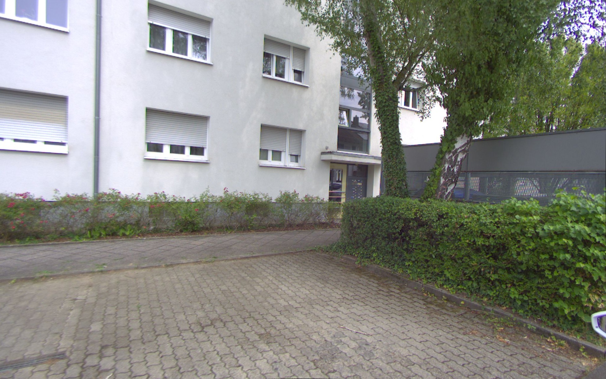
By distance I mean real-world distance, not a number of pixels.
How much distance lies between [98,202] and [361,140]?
369 inches

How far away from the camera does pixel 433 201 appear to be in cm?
539

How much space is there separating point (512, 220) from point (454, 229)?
2.33 feet

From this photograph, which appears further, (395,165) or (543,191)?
(395,165)

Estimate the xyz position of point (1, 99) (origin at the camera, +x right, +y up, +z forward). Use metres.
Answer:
(-7.06, 2.06, 7.22)

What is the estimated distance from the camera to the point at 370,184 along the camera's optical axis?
12.9 metres

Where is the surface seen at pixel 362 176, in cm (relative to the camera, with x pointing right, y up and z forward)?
(243, 63, 1322)

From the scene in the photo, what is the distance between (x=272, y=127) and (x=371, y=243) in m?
6.23

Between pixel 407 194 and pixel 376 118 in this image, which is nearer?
pixel 376 118

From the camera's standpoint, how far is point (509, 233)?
3.70 metres

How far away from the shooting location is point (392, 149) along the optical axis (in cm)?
606

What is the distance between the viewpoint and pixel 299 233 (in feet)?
28.5

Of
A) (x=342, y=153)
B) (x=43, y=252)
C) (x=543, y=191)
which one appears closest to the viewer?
(x=543, y=191)

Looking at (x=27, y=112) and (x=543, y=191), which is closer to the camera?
(x=543, y=191)

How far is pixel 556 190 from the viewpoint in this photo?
14.3 ft

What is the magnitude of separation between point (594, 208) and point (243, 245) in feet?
18.9

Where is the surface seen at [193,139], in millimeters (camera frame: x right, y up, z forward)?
(-3380, 1524, 9419)

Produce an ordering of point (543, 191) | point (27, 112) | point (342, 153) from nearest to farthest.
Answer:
point (543, 191), point (27, 112), point (342, 153)

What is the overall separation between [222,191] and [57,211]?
4.02m

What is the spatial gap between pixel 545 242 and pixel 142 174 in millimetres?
8824

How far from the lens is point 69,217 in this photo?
6.42m

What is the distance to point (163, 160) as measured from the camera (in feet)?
28.7

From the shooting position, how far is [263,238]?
7728mm
